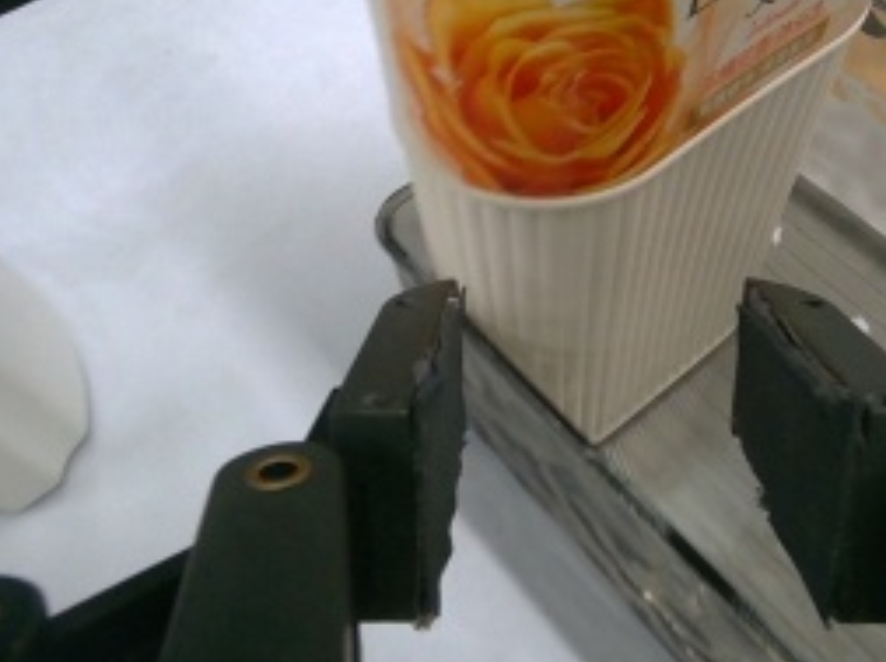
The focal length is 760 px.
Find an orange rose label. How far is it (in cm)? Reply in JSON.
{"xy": [544, 78], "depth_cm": 9.9}
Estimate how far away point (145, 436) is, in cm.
22.7
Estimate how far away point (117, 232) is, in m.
0.268
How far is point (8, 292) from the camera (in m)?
0.211
